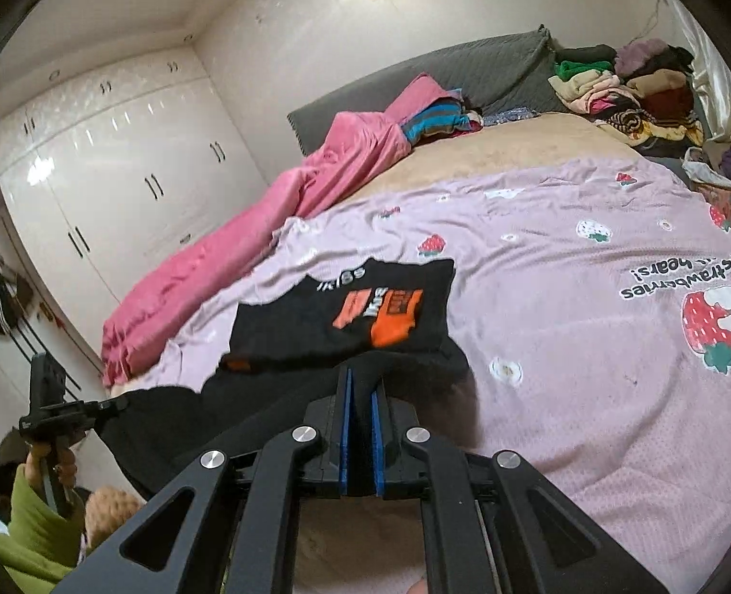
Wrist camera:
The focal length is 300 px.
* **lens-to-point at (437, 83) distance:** 1.582 m
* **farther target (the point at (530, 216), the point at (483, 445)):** the point at (530, 216)
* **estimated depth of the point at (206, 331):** 0.633 m
